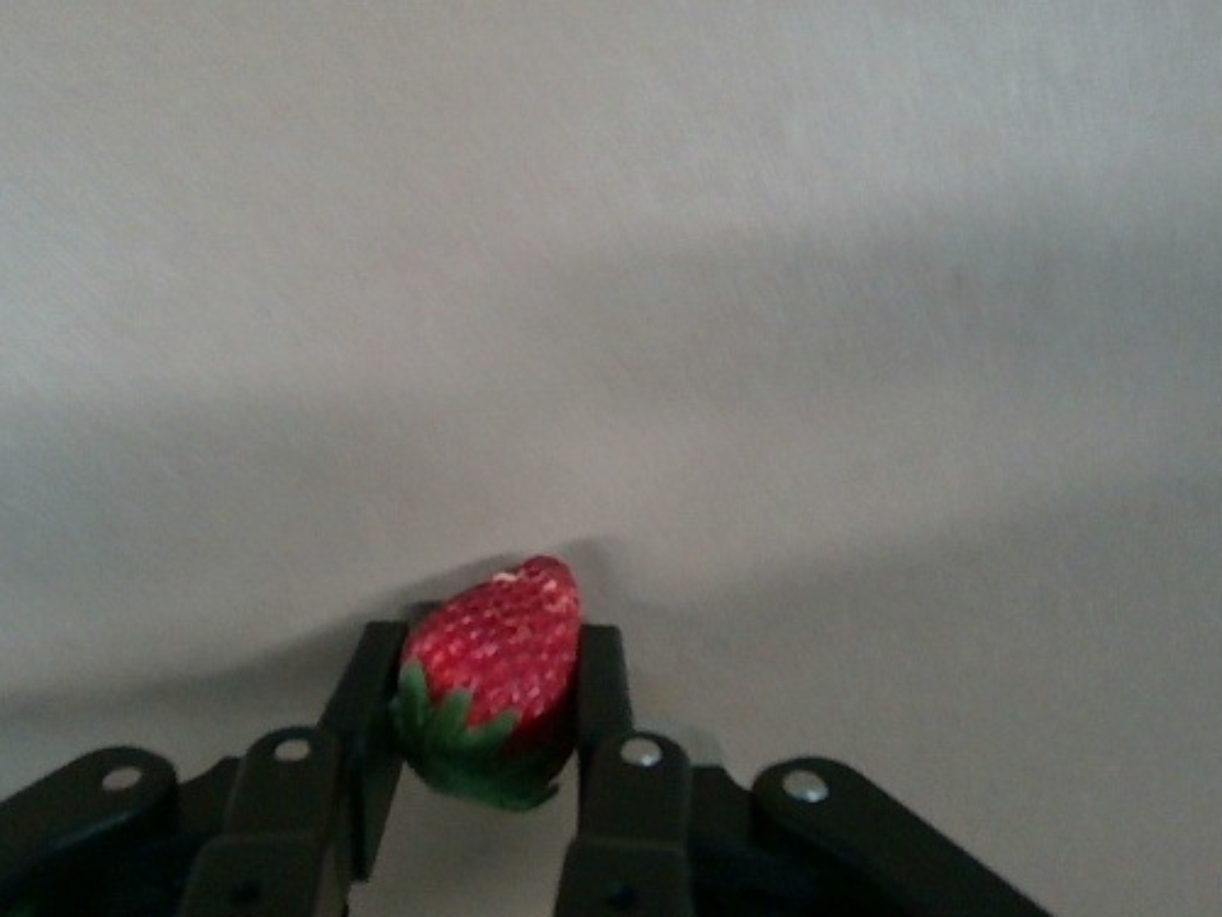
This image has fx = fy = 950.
[INFO] the strawberry depth estimate: 13.5 cm
[INFO] the strawberry width across: 2.7 cm
